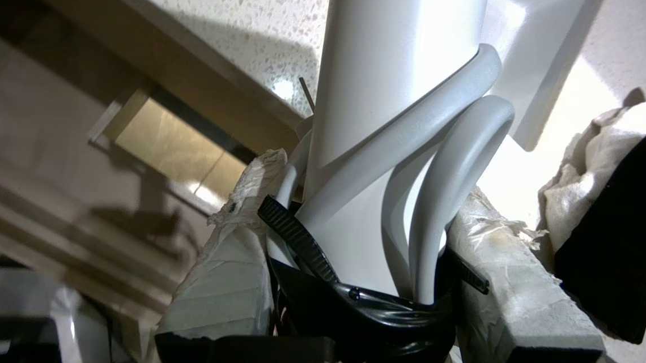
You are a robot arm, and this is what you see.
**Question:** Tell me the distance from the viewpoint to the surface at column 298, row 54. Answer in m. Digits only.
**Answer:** 0.303

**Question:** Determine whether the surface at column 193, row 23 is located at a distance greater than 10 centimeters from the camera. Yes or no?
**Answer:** Yes

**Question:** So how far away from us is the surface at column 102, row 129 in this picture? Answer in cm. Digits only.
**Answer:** 69.6

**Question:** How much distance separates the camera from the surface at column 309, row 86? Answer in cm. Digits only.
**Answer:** 30.6

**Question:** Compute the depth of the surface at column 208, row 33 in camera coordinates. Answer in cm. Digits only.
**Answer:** 27.6

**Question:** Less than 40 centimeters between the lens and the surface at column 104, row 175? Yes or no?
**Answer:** No

